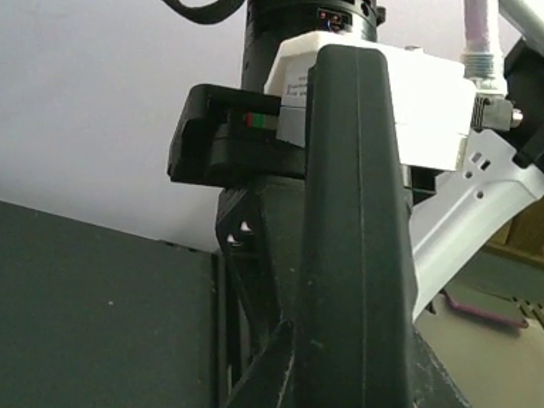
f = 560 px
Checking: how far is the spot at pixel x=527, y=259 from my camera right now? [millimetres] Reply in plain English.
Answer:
The spot at pixel x=527, y=259 has a depth from the camera of 3265mm.
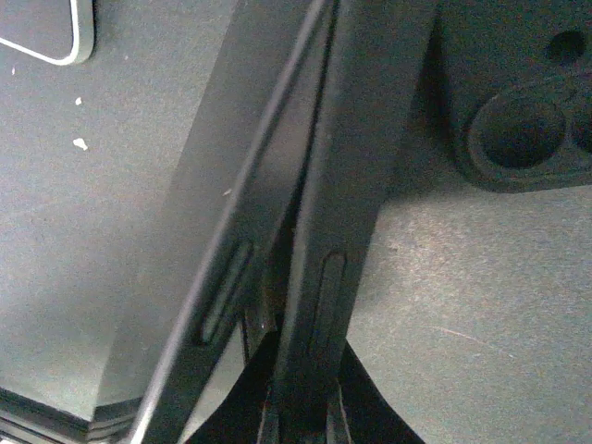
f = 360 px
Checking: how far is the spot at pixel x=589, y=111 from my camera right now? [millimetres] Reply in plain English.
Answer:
The spot at pixel x=589, y=111 has a depth from the camera of 80mm.
